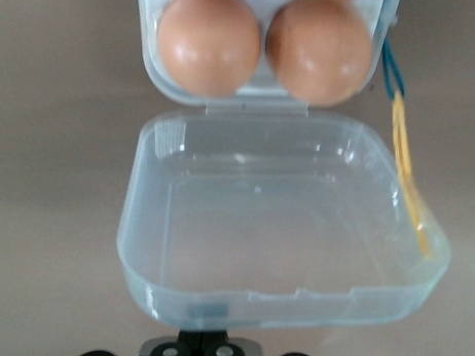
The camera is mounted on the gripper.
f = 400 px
Where along the depth axis is the tan-brown egg seen at column 318, row 38, counting from the camera in inches? Round it. Digits only. 6
narrower than 4 inches, the tan-brown egg seen at column 318, row 38? Yes
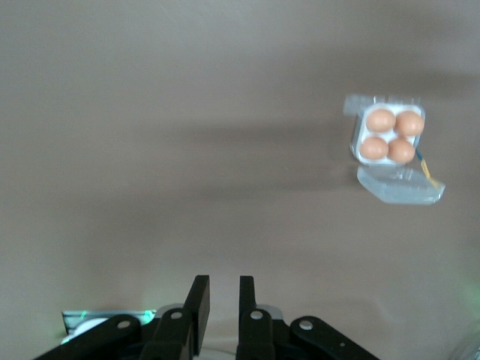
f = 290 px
Where along the depth axis is the lid seen at column 392, row 187, counting from the camera in inches? Round it. Digits only. 16
narrower than 1.2 inches, the smooth tan egg seen at column 373, row 149? No
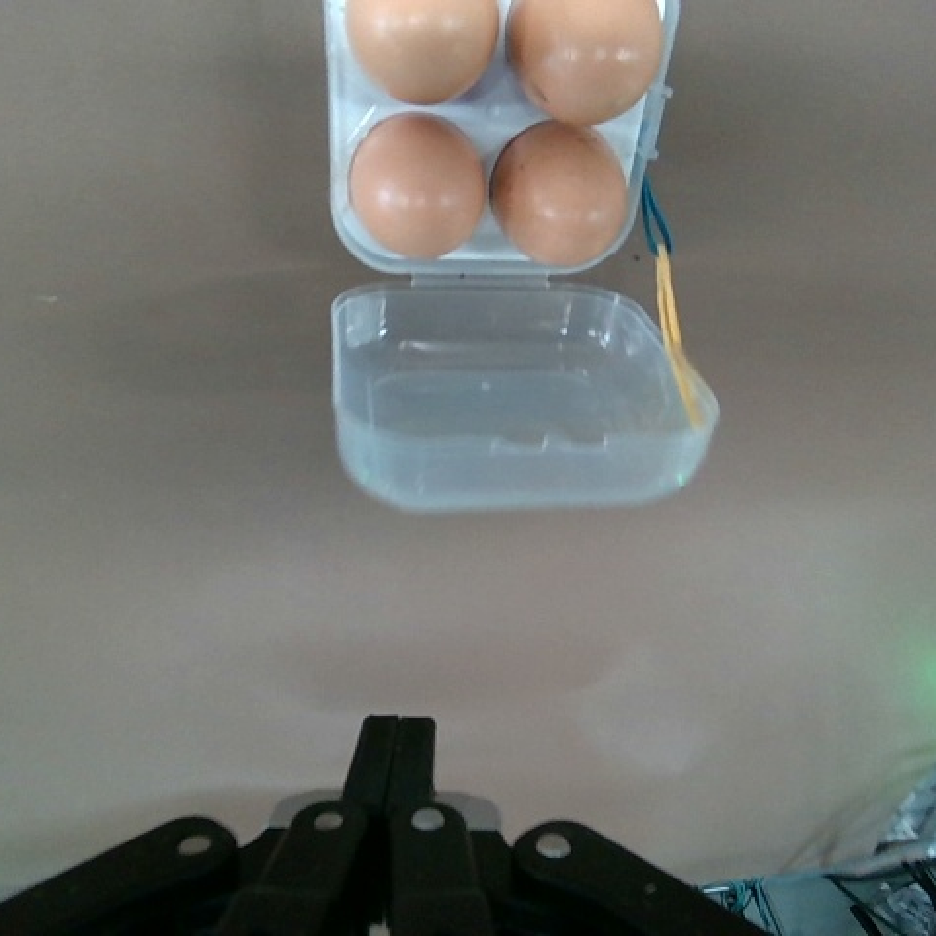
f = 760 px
Where along the depth axis is the smooth tan egg seen at column 426, row 49, counting from the camera in inches? Round it. Digits only. 8
